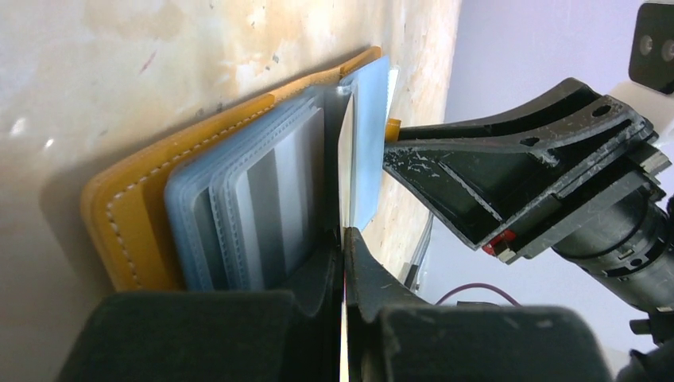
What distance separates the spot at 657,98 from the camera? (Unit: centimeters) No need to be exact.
About 18 centimeters.
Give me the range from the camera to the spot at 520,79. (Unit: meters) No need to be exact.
About 0.59 meters.
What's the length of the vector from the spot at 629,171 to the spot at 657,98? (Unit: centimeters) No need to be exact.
About 5 centimeters.
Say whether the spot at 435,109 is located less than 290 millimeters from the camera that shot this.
No.
